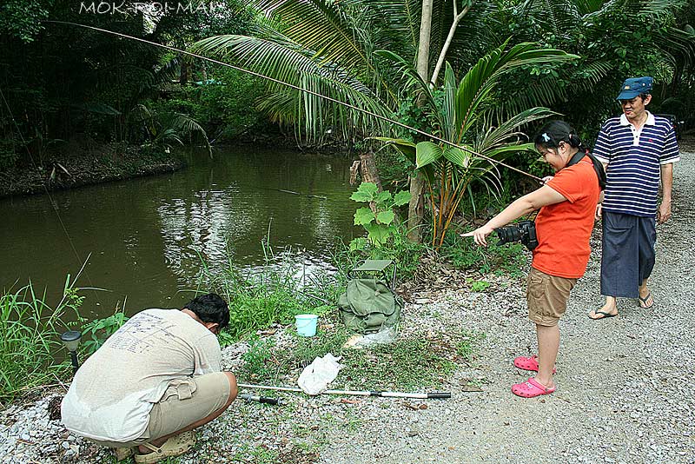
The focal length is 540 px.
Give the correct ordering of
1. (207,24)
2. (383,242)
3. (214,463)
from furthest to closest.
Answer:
(207,24)
(383,242)
(214,463)

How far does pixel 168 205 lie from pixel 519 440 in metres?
9.71

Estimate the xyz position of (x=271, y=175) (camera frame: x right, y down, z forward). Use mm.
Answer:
(-2207, -1652, 15758)

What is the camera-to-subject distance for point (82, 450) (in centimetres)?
270

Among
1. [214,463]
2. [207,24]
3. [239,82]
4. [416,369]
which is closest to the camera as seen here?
[214,463]

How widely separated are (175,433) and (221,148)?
22.3 meters

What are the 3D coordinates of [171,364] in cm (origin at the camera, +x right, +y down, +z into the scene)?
(-80, 60, 246)

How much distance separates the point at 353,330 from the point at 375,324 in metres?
0.18

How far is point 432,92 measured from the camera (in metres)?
5.38

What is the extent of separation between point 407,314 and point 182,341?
2251 millimetres

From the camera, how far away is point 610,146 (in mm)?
4020

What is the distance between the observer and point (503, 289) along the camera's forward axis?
4.95m

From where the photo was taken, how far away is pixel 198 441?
2.76 meters

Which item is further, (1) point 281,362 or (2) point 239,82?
(2) point 239,82

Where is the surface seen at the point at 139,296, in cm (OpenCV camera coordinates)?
(-230, 72, 601)

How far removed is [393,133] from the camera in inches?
219

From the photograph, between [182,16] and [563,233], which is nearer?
[563,233]

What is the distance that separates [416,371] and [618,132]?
89.7 inches

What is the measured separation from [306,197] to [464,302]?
25.4 ft

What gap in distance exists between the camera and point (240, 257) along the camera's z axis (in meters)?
7.39

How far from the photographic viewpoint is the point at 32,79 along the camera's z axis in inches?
478

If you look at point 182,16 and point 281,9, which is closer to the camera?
point 281,9

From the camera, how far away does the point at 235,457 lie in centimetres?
265
